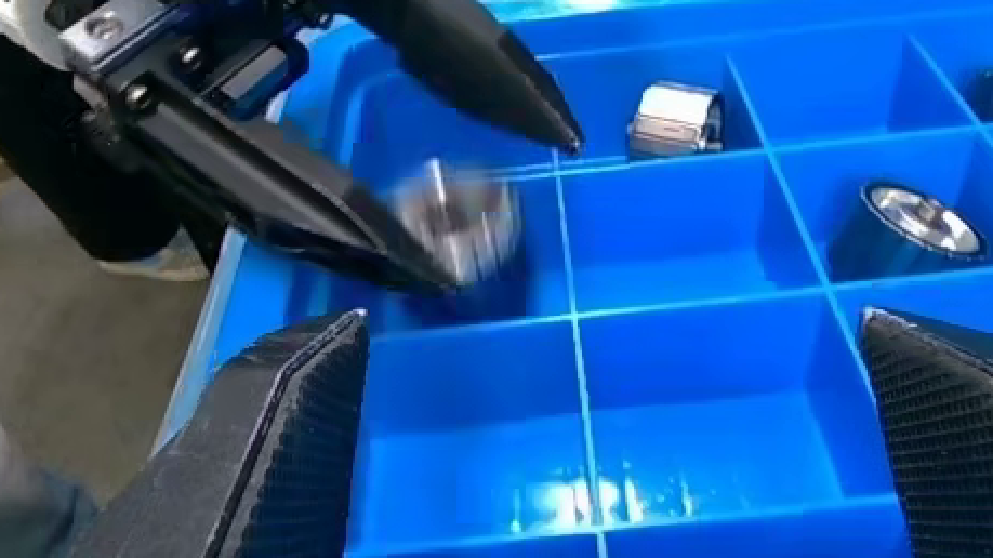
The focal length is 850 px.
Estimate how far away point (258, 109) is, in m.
0.19
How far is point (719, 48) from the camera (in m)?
0.24
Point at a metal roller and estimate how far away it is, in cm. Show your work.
Position in the image: (898, 234)
Opposite edges: (839, 235), (963, 219)
Size in the image = √((963 - 839)² + (235 - 219)²) = 125 px
True size ≈ 2.9 cm
Distance = focal length × true size / size in the image = 850 × 2.9 / 125 = 19.7 cm
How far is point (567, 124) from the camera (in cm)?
20.7
